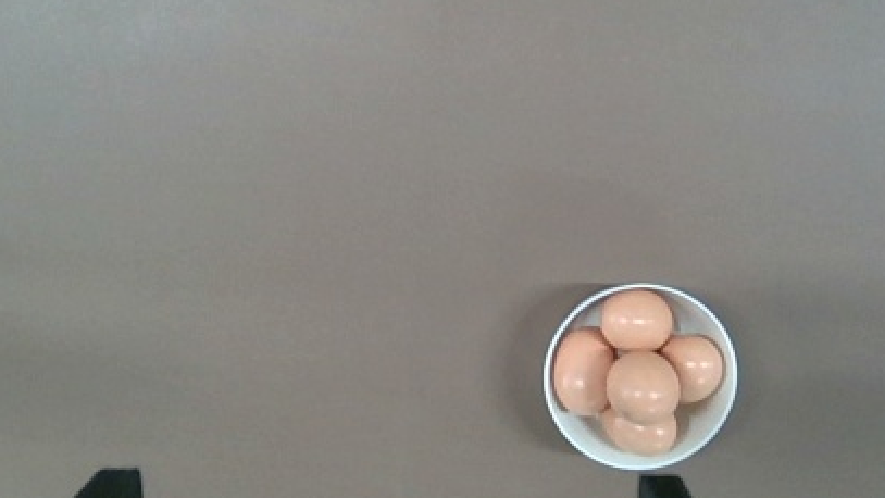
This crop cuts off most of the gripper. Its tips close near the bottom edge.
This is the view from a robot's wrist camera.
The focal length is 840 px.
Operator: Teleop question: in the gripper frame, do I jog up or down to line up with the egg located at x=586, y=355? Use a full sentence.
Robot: In the gripper's frame, the vertical direction toward the egg located at x=586, y=355 is down.
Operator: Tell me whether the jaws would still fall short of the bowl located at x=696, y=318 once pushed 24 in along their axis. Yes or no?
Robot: no
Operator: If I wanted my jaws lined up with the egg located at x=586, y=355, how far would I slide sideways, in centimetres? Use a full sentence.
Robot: The lateral shift required before the jaws line up with the egg located at x=586, y=355 is 9.5 cm right.
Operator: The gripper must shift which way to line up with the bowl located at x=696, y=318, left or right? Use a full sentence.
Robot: For alignment with the bowl located at x=696, y=318, the direction of travel is right.
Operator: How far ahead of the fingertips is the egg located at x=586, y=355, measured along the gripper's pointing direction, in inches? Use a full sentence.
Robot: Along the gripper's pointing direction, the egg located at x=586, y=355 lies ahead of the fingertips by 13.5 in.
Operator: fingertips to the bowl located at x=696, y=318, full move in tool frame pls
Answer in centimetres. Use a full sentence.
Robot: In gripper coordinates, the offset from the fingertips to the bowl located at x=696, y=318 is 16.7 cm right, 6.6 cm down and 35.8 cm forward.
